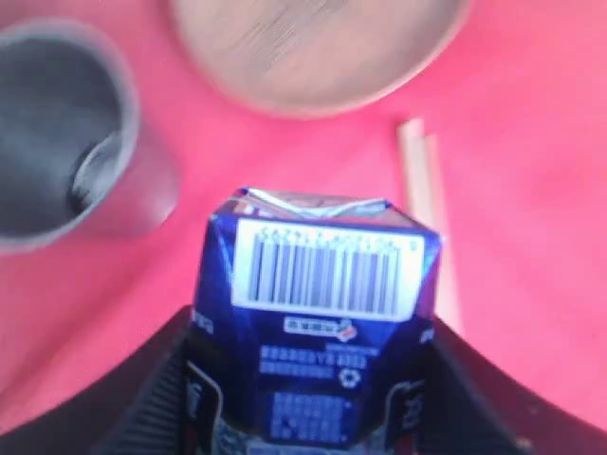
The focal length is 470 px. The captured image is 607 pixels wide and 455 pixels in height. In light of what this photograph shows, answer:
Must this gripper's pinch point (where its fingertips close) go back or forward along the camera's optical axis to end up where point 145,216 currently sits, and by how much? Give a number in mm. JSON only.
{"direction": "forward", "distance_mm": 96}

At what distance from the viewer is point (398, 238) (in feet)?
0.268

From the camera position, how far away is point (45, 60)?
0.175 m

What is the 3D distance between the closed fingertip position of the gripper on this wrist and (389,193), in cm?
12.5

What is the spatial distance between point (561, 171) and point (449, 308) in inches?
3.36

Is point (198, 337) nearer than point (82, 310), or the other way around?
point (198, 337)

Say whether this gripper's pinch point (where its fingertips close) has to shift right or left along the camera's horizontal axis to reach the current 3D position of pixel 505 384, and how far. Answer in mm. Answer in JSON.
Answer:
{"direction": "right", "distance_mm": 32}

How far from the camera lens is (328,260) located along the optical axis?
8.1cm

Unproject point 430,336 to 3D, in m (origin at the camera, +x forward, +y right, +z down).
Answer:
(0.088, 0.024, 0.024)

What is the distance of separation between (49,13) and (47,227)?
5.17 inches

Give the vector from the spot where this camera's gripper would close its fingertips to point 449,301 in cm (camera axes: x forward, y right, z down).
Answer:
(10.1, 6.8, 1.0)

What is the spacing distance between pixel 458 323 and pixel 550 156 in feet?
0.301

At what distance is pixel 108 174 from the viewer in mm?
244

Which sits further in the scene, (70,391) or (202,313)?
(70,391)

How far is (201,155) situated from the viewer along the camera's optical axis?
244 mm

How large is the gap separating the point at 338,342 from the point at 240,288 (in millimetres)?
19

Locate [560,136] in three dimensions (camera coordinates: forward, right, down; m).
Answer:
(0.228, 0.125, -0.036)

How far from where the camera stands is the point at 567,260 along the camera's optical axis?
0.722 ft

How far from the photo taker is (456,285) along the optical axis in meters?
0.223

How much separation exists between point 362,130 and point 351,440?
0.190 meters

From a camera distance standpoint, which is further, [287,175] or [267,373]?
[287,175]

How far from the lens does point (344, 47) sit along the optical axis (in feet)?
0.786

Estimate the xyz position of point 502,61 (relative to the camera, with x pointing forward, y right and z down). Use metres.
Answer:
(0.236, 0.100, -0.074)

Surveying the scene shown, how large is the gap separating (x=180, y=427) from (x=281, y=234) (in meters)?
0.047

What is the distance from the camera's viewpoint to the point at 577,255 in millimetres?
220
